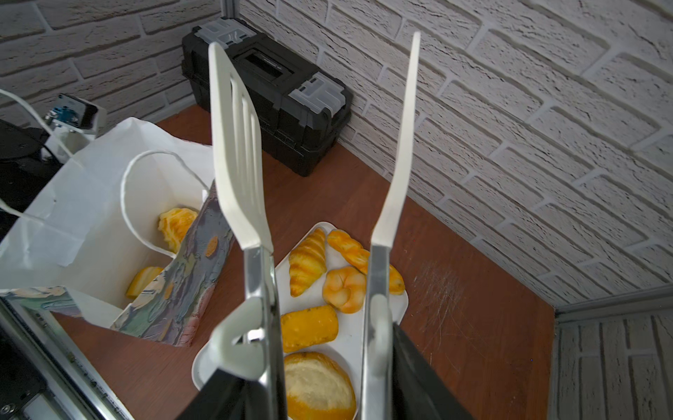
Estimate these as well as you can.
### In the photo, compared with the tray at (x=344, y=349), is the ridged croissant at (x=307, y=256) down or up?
up

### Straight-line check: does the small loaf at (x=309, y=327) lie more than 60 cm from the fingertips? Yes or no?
no

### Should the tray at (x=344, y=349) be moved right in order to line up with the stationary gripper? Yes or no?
no

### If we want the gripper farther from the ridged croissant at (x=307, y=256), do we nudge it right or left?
right

